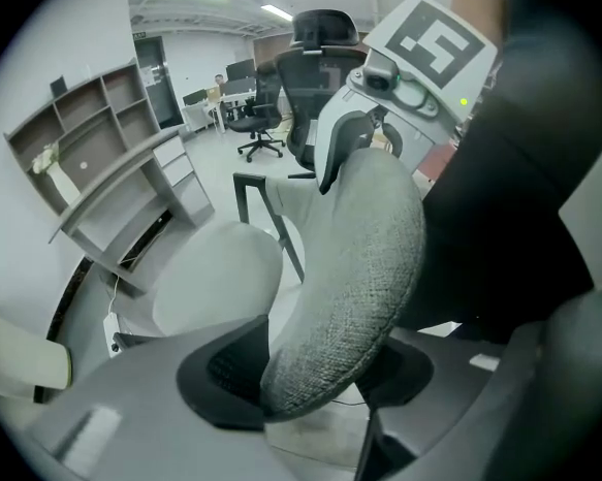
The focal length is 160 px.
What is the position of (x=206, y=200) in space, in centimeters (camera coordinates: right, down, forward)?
(-65.4, -27.5, 96.6)

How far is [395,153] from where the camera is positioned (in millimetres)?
120

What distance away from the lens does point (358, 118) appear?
0.118 meters

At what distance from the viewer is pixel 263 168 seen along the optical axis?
4.899 ft

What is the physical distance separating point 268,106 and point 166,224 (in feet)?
4.486

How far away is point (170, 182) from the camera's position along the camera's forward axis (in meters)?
0.686

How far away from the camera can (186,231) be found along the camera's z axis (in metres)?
0.939

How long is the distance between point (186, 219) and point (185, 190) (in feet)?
0.709

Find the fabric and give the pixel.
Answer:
(351, 280)

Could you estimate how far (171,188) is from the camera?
70.6cm

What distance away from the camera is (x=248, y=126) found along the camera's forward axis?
1278 mm

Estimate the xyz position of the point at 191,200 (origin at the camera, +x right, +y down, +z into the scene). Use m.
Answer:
(-0.690, -0.252, 0.857)

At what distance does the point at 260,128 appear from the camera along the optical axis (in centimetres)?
134.8
